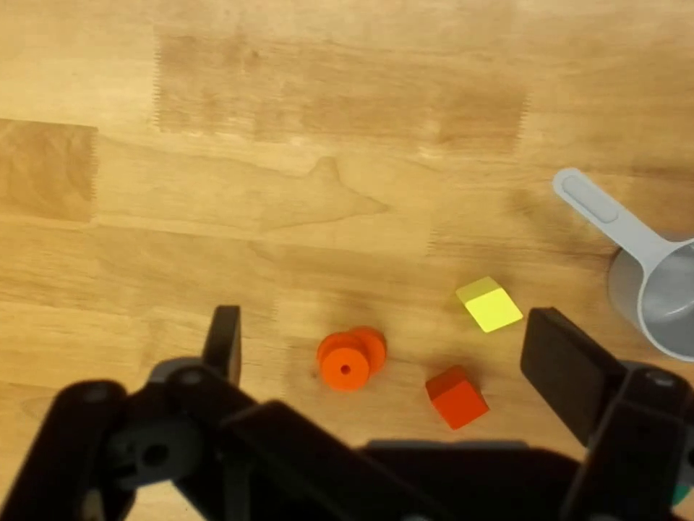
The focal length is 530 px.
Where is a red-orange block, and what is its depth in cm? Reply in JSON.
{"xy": [457, 402], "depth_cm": 40.3}
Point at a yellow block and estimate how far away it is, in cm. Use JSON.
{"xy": [493, 310], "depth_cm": 38.0}
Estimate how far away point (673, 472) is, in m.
0.082
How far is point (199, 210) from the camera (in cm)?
41.8
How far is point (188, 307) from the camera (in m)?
0.439
